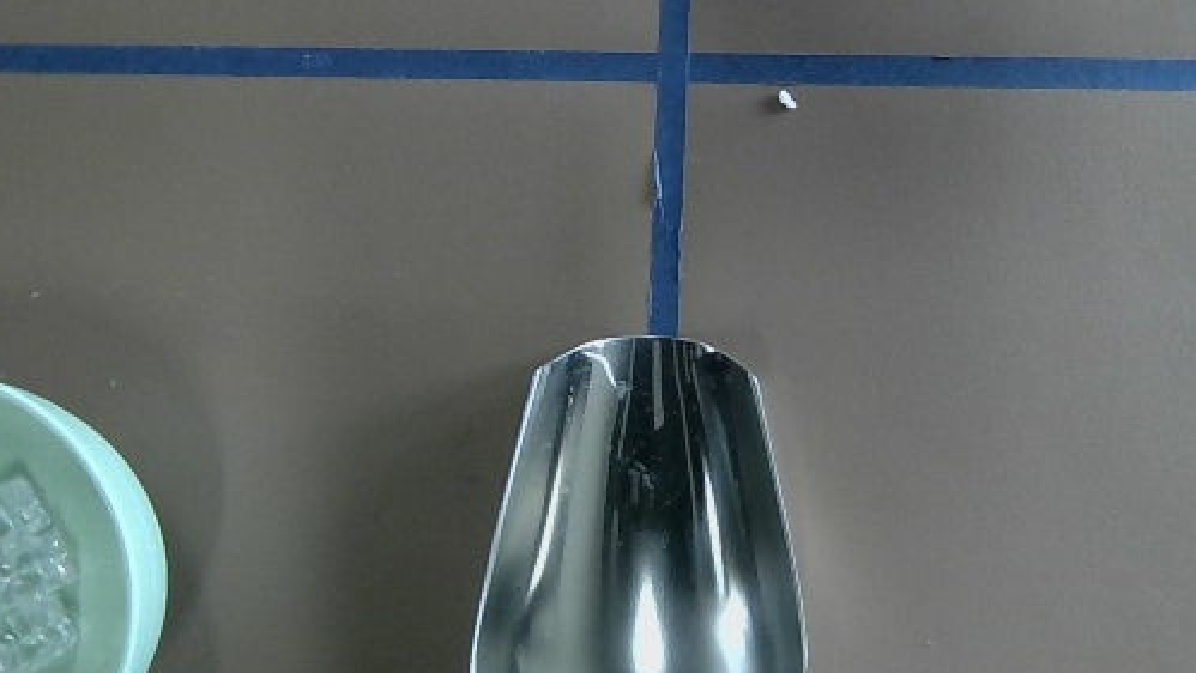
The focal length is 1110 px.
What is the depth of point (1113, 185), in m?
0.359
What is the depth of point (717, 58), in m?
0.367
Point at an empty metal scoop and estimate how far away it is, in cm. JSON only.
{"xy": [641, 590], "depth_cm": 33.4}
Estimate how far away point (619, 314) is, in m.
0.366
